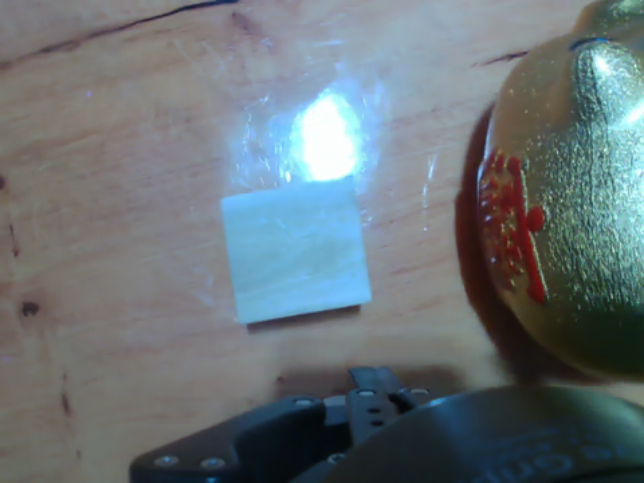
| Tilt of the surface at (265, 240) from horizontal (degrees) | 1 |
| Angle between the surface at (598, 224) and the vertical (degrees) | 55 |
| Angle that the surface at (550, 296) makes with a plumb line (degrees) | 26 |
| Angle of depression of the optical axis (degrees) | 87 |
